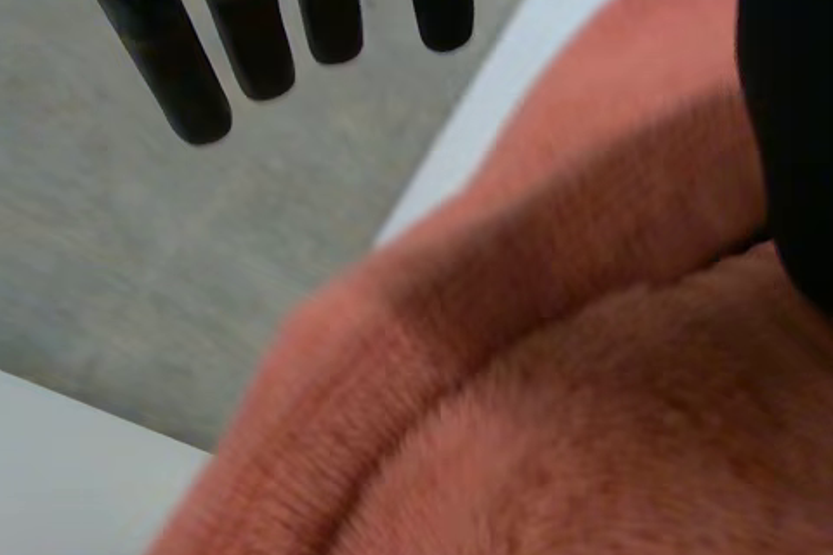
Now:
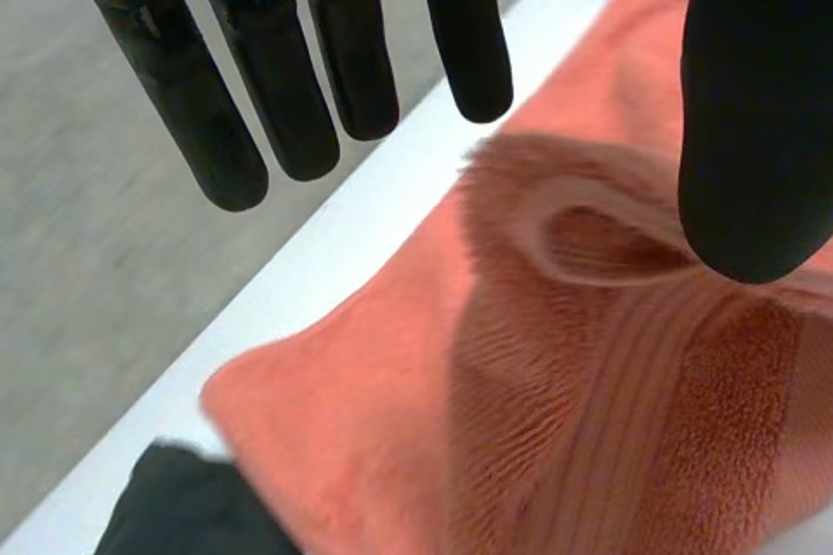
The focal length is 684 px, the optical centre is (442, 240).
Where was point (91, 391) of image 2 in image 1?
[368, 163]
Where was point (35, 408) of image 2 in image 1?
[316, 189]
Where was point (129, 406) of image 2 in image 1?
[411, 178]
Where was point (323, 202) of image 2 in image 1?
out of view
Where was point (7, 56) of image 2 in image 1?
out of view
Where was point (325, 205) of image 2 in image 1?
out of view
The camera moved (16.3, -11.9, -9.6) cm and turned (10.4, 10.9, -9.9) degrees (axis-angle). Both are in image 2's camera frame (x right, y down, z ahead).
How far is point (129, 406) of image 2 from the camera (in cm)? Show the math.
Same point in image 1: (411, 178)
Lens distortion: small
Corrected for the turn = (411, 178) rotated by (-10.4, -10.9, 9.9) degrees = (279, 286)
Parallax in x = 279 − 129 = 150 px
Pixels from centre = 279 − 442 = -163 px
Depth = (focal length × move right − pixels from centre × move ahead) ÷ parallax = (684 × 16.3 − (-163) × (-9.6)) ÷ 150 = (11149.2 − 1564.8) ÷ 150 = 9584.4 ÷ 150 = 63.9 cm
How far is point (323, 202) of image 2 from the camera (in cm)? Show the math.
Same point in image 1: out of view, so can't triangulate
Depth by eye ≈ 69.9 cm
